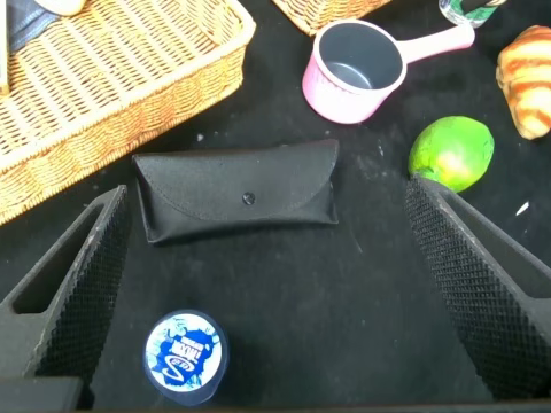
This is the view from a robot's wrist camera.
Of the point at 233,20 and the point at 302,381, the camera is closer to the point at 302,381.
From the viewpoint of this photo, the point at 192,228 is 28.9 centimetres away.
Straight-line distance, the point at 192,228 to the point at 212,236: 2.3 centimetres.
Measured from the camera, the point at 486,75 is 45.1 centimetres away.
